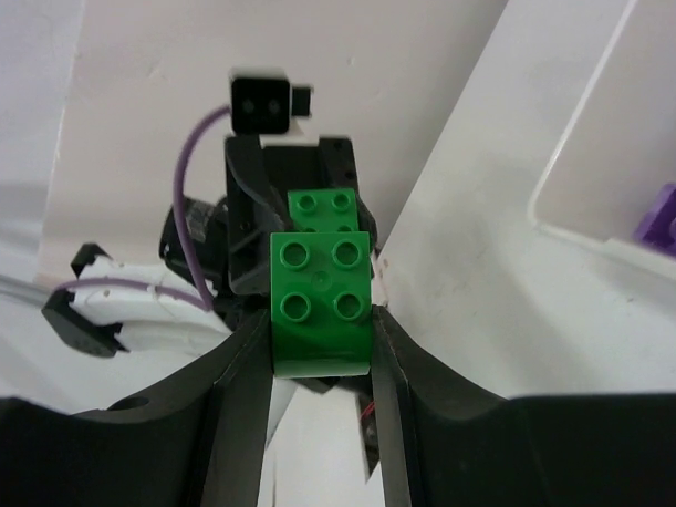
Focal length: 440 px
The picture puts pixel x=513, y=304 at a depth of 365 millimeters.
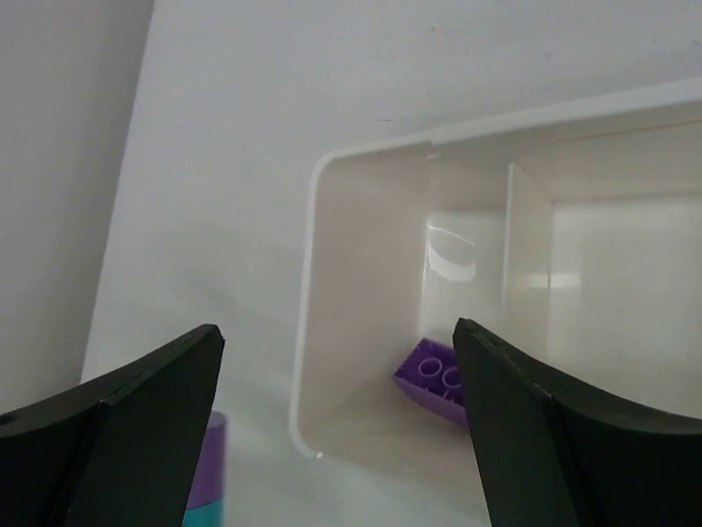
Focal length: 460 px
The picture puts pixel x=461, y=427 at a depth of 242 millimeters.
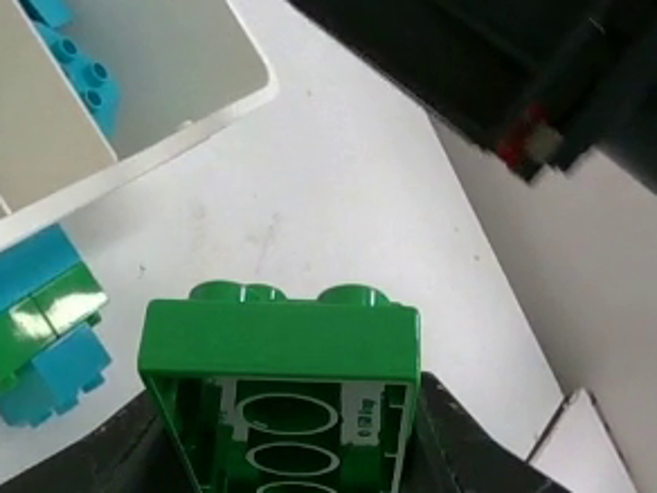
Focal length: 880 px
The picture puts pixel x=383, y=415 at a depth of 114 millimeters.
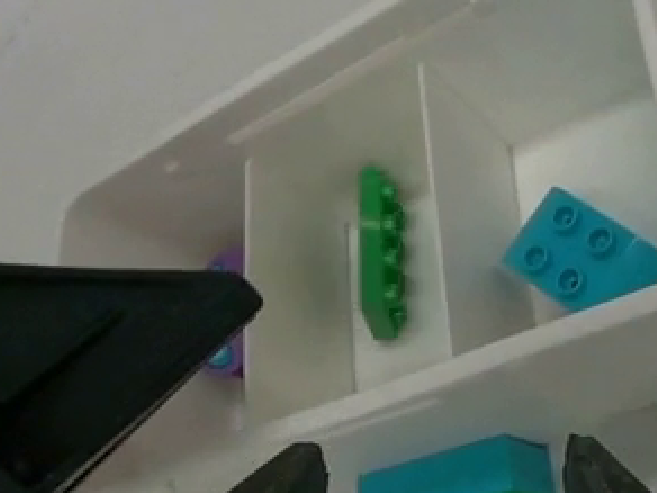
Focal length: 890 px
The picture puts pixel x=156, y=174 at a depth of 384 millimeters.
